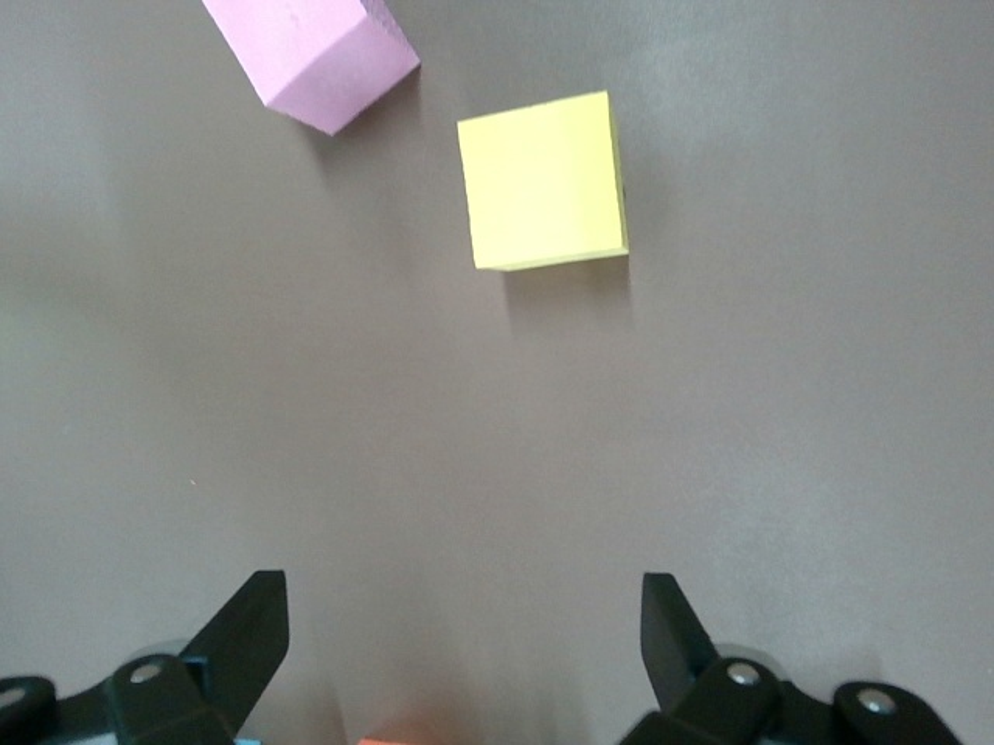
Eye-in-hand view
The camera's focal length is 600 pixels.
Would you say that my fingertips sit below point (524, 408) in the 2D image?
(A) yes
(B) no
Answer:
(A)
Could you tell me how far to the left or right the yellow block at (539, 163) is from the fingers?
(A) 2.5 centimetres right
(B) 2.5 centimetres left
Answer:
(A)
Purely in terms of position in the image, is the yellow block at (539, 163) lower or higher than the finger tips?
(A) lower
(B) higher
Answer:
(B)
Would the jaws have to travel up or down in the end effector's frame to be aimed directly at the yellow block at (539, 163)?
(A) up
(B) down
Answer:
(A)
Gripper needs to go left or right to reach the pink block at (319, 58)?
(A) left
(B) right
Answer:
(A)
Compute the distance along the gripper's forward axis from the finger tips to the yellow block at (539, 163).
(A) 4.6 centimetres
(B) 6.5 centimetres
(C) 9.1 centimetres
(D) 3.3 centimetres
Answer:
(C)
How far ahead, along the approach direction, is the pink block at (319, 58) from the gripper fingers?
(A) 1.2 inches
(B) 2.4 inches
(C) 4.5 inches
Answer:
(C)
